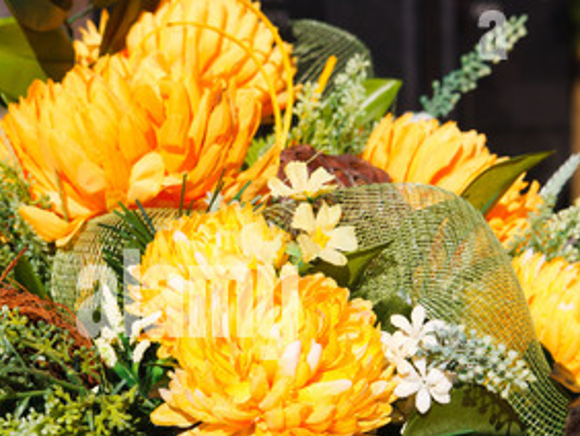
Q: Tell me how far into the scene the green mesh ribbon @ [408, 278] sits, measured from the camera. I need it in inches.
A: approx. 22.2 inches
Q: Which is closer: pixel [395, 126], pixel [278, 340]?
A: pixel [278, 340]
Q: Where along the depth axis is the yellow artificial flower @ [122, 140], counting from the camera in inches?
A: approx. 22.3 inches
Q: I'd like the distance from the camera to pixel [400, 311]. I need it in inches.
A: approx. 21.9 inches
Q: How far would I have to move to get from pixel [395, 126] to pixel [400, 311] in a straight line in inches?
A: approx. 4.5 inches
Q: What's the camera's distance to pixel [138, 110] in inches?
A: approx. 22.4 inches
